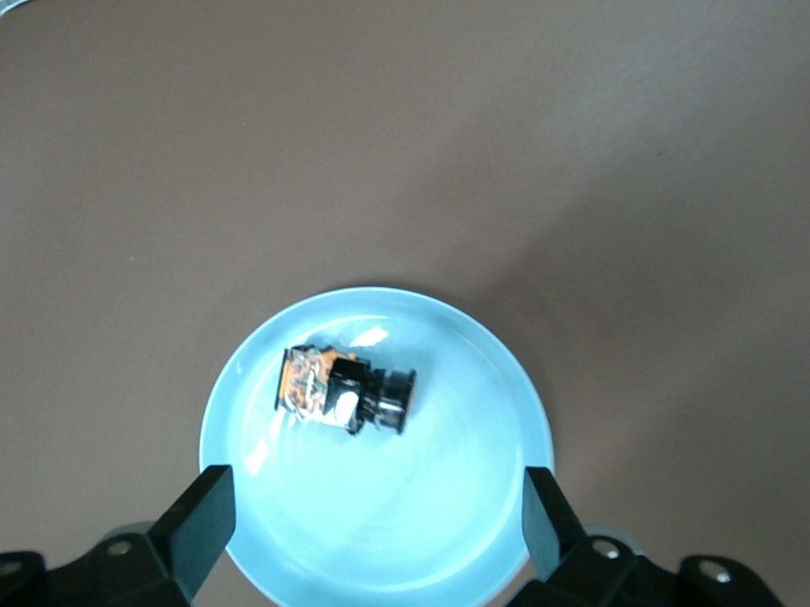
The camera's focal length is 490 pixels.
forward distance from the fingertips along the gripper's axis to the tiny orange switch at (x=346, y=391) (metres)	0.08
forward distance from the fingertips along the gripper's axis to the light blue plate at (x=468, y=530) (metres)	0.09
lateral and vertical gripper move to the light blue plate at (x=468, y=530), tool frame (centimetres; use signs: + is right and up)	[4, -7]
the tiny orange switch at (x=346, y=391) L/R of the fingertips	left
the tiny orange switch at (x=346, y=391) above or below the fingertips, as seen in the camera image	above
